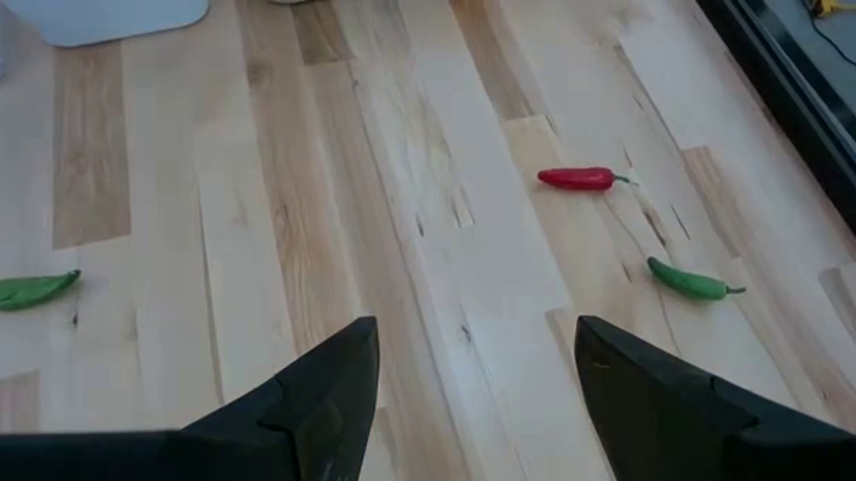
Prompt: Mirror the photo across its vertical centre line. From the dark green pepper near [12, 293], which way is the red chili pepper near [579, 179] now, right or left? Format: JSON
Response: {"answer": "left"}

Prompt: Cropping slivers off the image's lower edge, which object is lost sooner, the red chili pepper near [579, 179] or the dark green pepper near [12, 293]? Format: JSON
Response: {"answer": "the dark green pepper"}

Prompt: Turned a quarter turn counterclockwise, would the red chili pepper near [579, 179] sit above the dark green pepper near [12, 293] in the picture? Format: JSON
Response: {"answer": "yes"}

